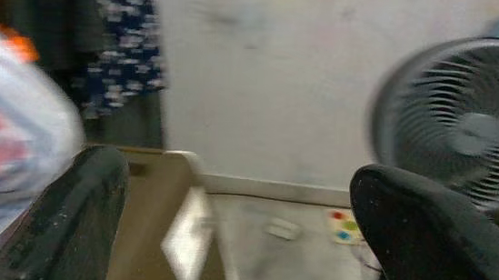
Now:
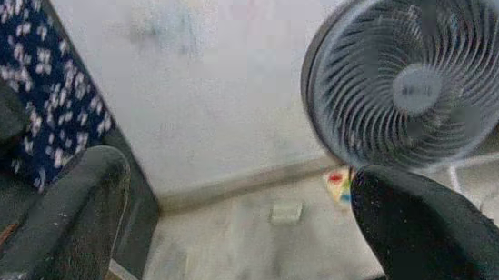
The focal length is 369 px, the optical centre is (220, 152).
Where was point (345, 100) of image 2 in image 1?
[412, 120]
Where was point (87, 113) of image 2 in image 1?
[149, 66]
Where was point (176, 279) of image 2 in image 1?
hidden
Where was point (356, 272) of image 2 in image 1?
out of view
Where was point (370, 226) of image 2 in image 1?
on the gripper
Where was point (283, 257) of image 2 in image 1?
[268, 264]
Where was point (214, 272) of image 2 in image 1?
hidden
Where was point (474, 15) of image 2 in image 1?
out of view
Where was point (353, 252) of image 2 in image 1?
out of view
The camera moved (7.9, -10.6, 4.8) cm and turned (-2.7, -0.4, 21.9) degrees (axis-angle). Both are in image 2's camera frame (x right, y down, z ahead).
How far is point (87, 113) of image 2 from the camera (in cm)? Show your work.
Same point in image 1: (149, 66)
Lens distortion: small
With the camera's turn undone = (149, 66) rotated by (2.7, 0.4, -21.9) degrees = (120, 81)
Parallax in x = 120 - 87 = 33 px
Pixels from centre = 120 - 220 = -100 px
Depth = (focal length · move right - pixels from centre · move ahead) / parallax = (369 · 7.9 - (-100) · 4.8) / 33 = (2915.1 - (-480)) / 33 = 3395.1 / 33 = 102.9 cm
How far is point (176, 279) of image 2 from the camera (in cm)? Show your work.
Same point in image 1: hidden, so can't triangulate
Depth ≈ 118.8 cm
